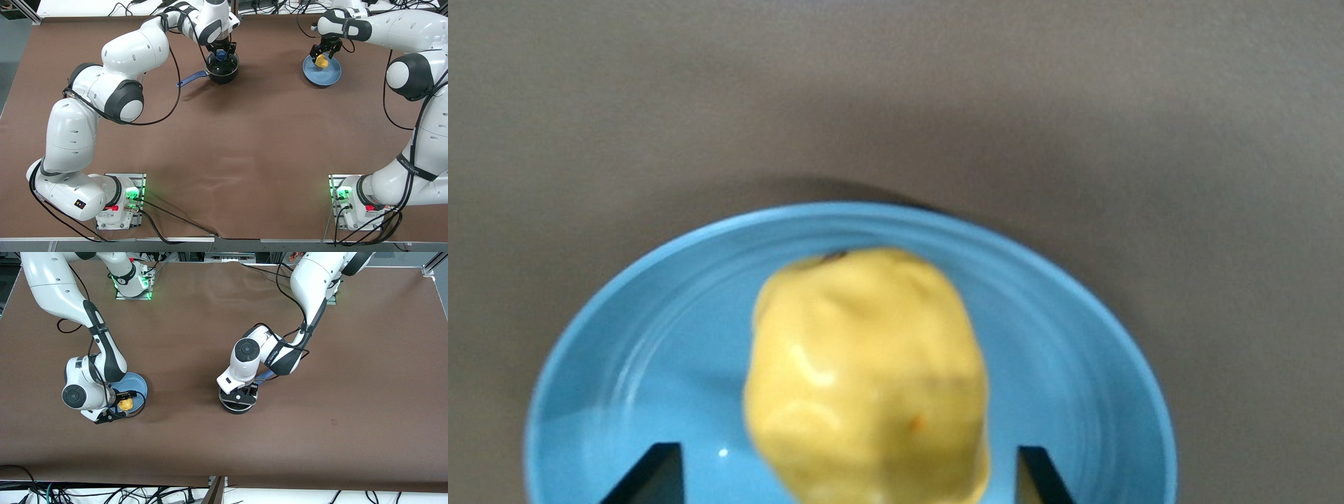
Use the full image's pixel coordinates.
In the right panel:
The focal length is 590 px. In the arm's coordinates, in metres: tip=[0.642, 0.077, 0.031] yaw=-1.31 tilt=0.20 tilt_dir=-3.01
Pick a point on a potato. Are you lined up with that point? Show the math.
Potato: at (867, 397)
Going straight down, the gripper lands at: (854, 460)
Offset right in the image ≈ 0.005 m
Offset up in the image ≈ 0.036 m
Image right, in the arm's axes = (cos(yaw), sin(yaw)) = (cos(-1.31), sin(-1.31)) = (0.258, -0.966)
Image up, in the arm's axes = (-sin(yaw), cos(yaw)) = (0.966, 0.258)
Move = offset right · image right + offset up · image up = 0.005 · (0.258, -0.966) + 0.036 · (0.966, 0.258) = (0.036, 0.004) m
New position = tip + move = (0.642, 0.077) + (0.036, 0.004) = (0.678, 0.081) m
Distance to move = √(0.036² + 0.004²) = 0.036 m
Lined up (within 0.02 m)? 0.036 ≥ 0.02, so no
